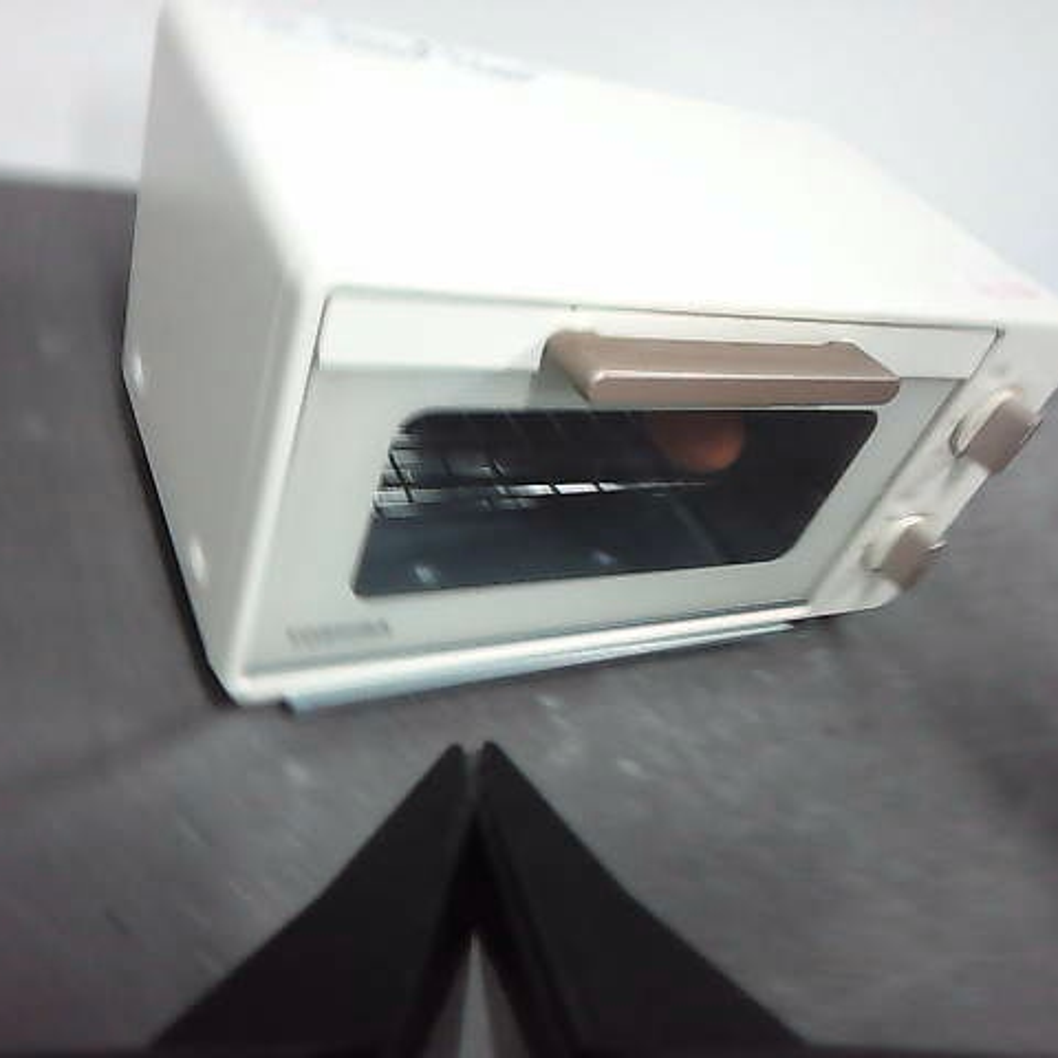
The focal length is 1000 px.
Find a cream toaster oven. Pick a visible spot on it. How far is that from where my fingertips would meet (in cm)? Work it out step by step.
Where the fingertips would meet: at (482, 770), depth ≈ 12.3 cm
Cream toaster oven: at (525, 369), depth ≈ 31.8 cm
Forward = object depth - fingertip depth = 31.8 - 12.3 = 19.5 cm
Right of the fingertips ≈ 1.5 cm
Down from the fingertips ≈ -8.1 cm
Total distance = √(forward² + right² + down²) = √(19.5² + 1.5² + (-8.1)²) = 21.2 cm
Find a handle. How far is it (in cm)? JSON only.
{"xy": [638, 373], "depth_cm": 30.2}
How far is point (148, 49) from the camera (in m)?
0.66
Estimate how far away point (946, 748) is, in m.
0.51
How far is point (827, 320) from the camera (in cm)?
35.9
